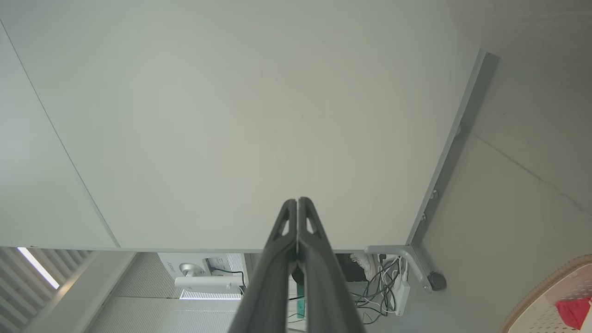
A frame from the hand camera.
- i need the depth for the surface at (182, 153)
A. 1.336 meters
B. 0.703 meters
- B
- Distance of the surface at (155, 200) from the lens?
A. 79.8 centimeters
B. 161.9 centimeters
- A
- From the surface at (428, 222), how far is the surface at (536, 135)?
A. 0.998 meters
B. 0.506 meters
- B
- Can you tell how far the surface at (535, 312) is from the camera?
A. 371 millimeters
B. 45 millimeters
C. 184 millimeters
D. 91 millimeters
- A
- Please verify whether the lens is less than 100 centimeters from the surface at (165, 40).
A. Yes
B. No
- A
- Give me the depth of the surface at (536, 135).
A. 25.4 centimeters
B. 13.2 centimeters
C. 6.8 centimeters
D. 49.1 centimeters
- D
